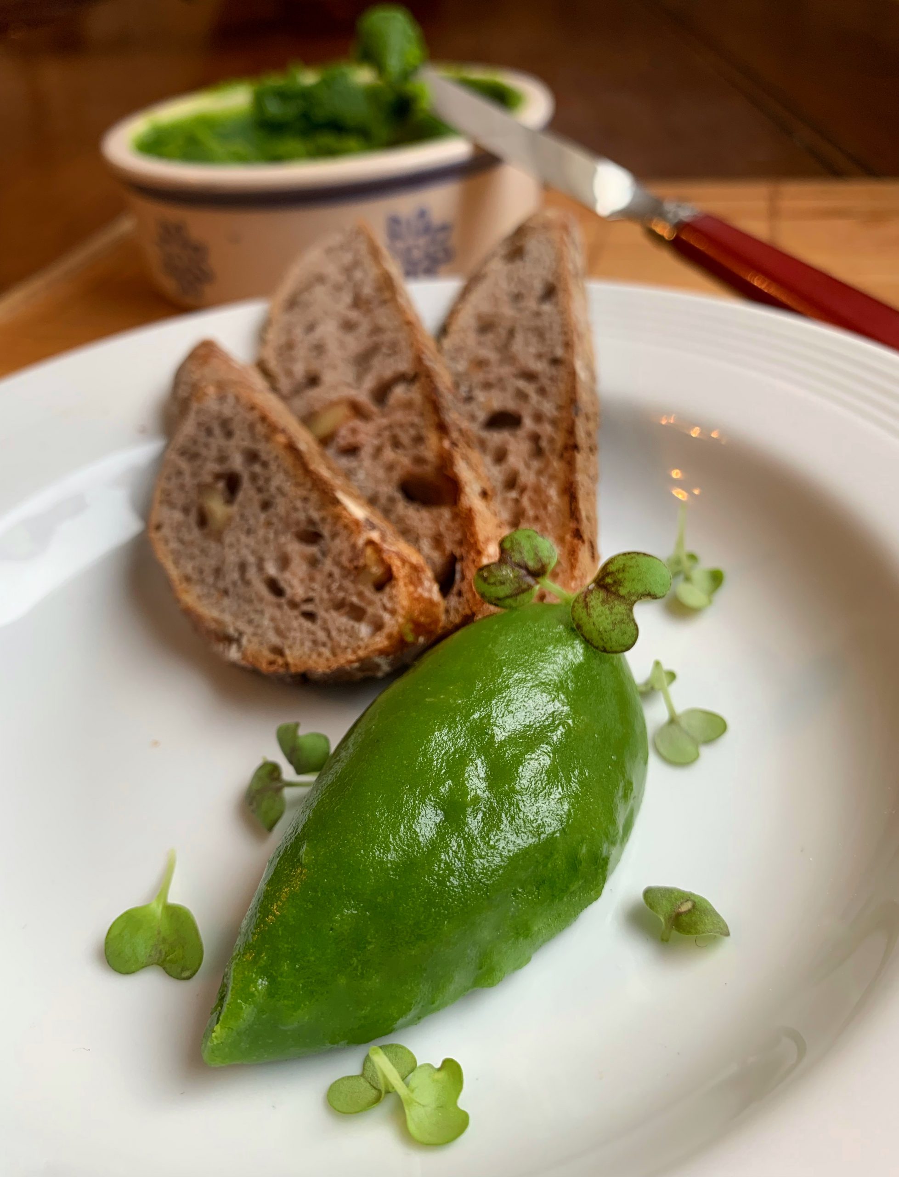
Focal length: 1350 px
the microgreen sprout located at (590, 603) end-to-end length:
3 cm
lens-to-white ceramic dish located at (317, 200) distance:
33 cm
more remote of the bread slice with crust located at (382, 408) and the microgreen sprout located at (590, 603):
The bread slice with crust
